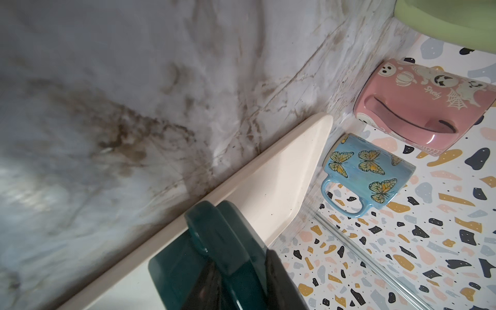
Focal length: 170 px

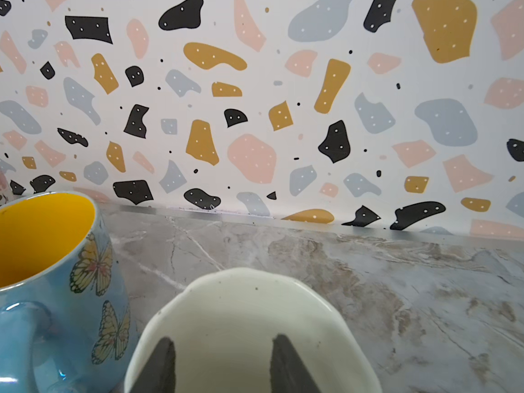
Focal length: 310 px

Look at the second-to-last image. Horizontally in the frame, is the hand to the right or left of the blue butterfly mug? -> left
